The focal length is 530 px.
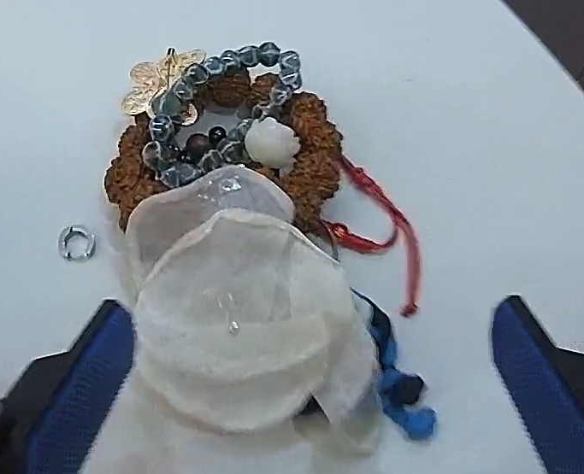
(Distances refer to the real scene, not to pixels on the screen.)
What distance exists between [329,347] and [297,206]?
0.172 feet

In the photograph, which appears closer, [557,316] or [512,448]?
[512,448]

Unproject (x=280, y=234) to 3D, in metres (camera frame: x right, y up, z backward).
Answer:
(-0.003, 0.001, -0.142)

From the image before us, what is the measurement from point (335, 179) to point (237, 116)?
0.057 meters

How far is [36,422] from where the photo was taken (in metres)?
0.073

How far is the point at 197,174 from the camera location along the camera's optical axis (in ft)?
0.595

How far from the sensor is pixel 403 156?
0.220m

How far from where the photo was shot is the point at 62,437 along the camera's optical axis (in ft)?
0.259

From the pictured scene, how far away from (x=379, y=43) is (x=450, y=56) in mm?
40

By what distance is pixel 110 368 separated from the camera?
101mm

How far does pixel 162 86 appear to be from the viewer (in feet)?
0.619

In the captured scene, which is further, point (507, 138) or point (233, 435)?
point (507, 138)

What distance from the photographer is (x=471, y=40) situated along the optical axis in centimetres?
26.8

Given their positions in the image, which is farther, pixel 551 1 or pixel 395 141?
pixel 551 1

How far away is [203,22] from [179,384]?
179 millimetres

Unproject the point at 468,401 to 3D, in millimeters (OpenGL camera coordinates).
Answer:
(60, -59, -171)

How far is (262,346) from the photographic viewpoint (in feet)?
0.452

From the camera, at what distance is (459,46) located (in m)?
0.264

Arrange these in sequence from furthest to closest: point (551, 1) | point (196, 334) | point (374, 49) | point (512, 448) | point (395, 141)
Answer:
point (551, 1), point (374, 49), point (395, 141), point (512, 448), point (196, 334)

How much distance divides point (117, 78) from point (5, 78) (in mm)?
54

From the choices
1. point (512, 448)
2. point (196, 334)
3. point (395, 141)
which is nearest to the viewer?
point (196, 334)

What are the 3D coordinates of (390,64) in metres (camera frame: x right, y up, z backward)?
(0.049, 0.085, -0.247)

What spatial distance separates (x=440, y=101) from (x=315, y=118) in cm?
7.8
